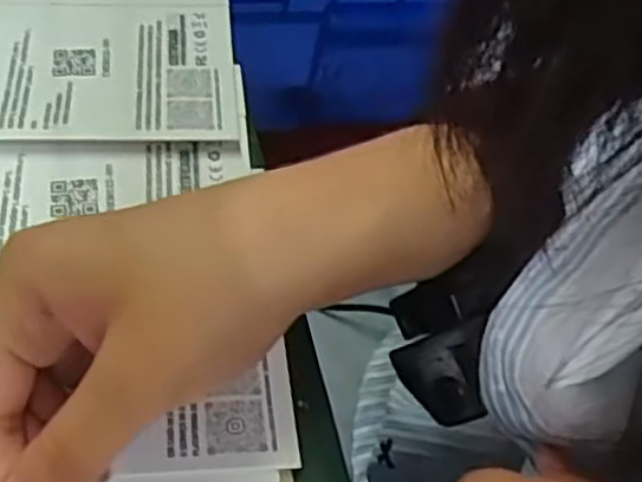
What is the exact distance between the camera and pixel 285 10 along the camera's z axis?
587 mm

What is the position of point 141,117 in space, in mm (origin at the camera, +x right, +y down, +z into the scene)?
(-64, -44, 286)

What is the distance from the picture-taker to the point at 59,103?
0.285 m

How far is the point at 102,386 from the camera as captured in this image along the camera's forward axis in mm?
174

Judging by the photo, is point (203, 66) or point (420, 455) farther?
point (420, 455)

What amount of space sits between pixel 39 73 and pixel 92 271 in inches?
5.69

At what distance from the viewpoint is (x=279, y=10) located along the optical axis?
586 millimetres

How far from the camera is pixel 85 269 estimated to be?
0.179 meters

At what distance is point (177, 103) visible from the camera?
0.291 meters

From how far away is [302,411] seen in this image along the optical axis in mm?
238

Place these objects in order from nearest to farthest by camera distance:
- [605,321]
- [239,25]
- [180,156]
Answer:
[605,321] < [180,156] < [239,25]

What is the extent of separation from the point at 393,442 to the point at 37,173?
18.0cm

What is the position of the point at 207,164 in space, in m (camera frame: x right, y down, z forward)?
(-0.039, -0.027, 0.282)

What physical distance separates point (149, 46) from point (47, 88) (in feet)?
0.144

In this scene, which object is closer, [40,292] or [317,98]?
[40,292]

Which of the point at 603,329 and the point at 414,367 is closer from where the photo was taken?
the point at 603,329

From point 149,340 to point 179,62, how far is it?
162 millimetres

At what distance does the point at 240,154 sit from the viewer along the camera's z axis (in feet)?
0.935

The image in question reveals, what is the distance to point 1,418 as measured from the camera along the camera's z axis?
0.615 ft

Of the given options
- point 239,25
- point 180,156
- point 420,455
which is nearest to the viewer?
point 180,156

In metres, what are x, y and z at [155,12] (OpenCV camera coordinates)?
(-0.067, -0.093, 0.327)

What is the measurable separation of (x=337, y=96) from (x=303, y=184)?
482 mm

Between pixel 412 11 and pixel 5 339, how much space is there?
47.9 centimetres
